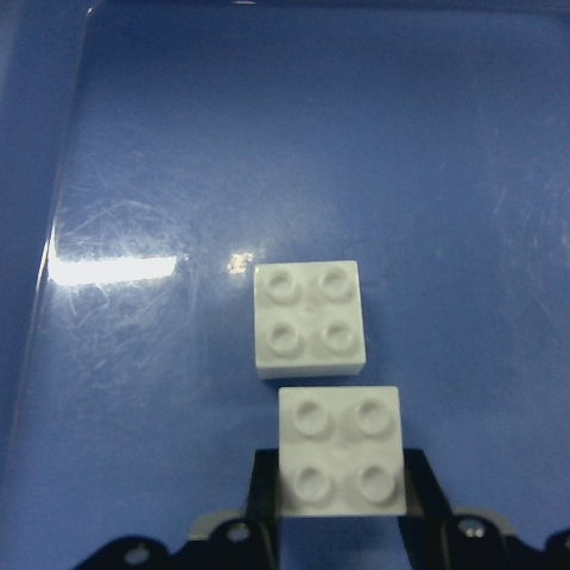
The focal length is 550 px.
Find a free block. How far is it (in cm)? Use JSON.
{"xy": [309, 320], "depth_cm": 16.0}
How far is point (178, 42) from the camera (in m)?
0.219
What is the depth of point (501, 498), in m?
0.164
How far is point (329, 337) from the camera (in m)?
0.158
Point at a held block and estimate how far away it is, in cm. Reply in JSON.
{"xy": [341, 451], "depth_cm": 14.4}
